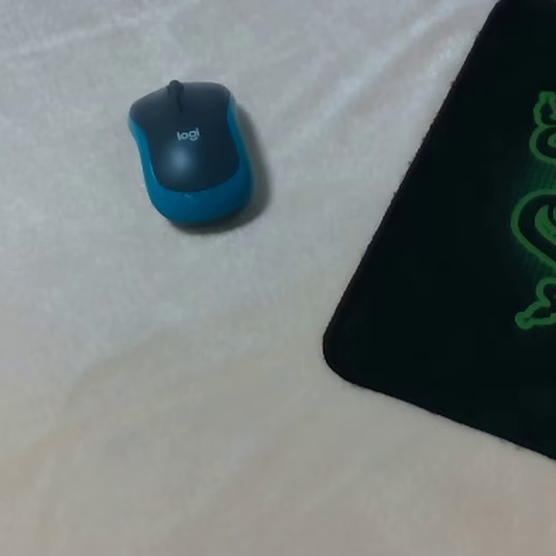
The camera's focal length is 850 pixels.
Determine whether the mouse is narrower than 3 cm. (Y/N)
N
Estimate the camera's range to the mouse. In cm, please.
About 41.3 cm.
